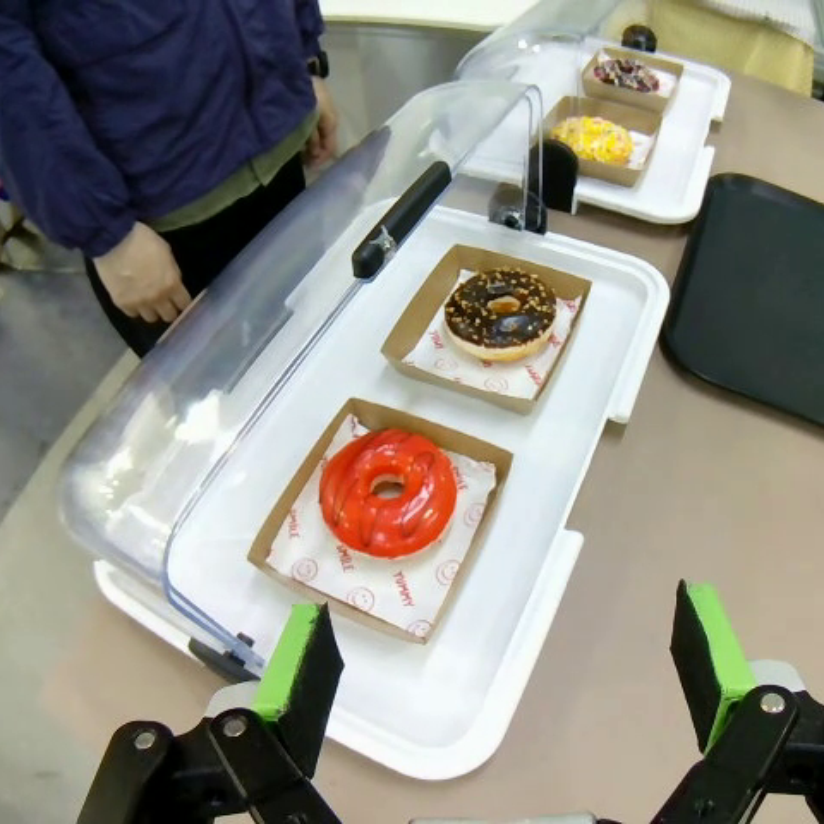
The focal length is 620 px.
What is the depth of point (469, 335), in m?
0.491
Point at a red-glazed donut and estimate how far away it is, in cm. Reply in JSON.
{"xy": [381, 527], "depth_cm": 39.0}
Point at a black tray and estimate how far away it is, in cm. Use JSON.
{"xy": [790, 316], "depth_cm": 53.5}
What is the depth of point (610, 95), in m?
0.701
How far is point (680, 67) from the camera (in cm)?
75.6
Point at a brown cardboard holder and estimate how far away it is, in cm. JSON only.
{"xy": [378, 416], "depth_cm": 44.9}
